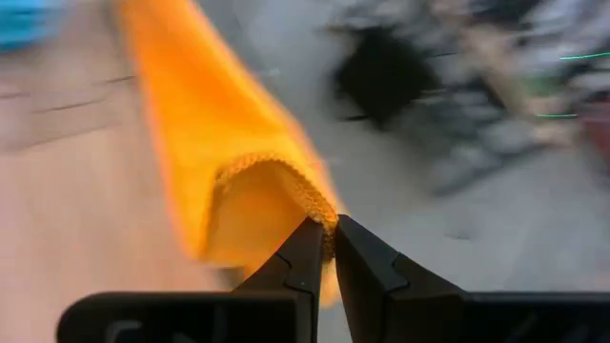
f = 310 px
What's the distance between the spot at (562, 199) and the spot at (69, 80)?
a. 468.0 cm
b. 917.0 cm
a
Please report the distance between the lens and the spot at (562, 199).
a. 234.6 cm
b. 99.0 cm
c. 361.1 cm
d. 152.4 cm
c
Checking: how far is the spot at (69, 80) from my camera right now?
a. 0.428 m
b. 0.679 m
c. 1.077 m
a
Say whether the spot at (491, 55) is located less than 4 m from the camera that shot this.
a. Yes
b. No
a
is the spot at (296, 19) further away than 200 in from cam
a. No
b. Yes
a
